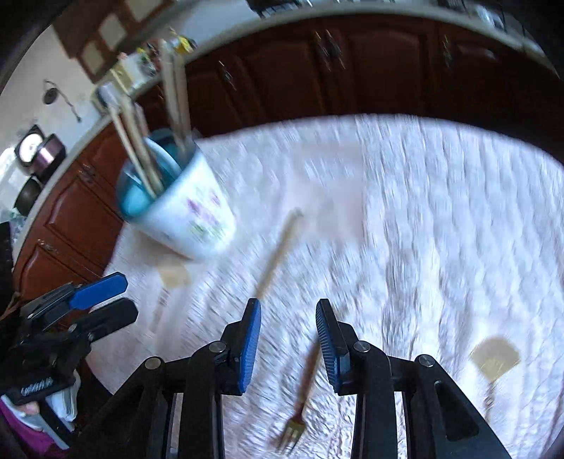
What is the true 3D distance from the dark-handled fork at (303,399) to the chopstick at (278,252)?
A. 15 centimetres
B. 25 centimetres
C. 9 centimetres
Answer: A. 15 centimetres
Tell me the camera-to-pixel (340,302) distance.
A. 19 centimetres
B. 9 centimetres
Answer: A. 19 centimetres
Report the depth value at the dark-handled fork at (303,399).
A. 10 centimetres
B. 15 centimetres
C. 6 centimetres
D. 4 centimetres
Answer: B. 15 centimetres
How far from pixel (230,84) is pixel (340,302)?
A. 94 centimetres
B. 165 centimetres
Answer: A. 94 centimetres
